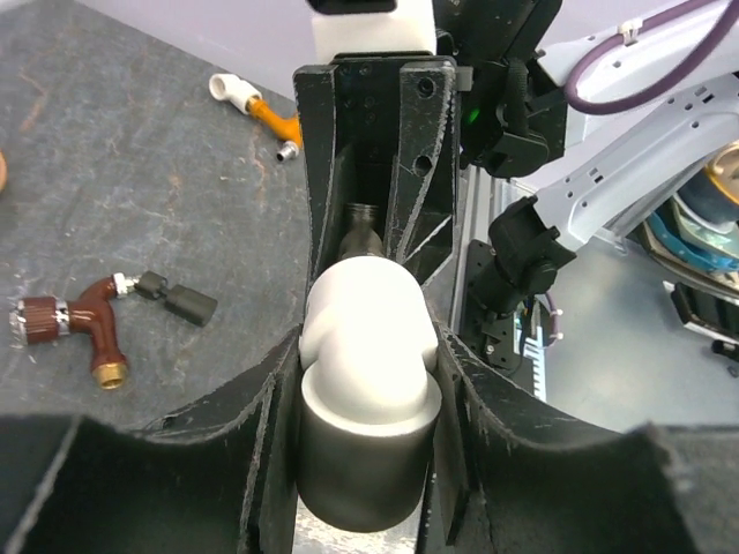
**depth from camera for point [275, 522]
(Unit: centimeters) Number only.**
9.9

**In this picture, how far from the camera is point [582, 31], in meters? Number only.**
0.625

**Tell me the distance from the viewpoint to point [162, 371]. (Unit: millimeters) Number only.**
397

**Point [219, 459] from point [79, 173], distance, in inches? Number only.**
21.5

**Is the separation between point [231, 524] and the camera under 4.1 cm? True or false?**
false

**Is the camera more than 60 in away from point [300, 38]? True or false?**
false

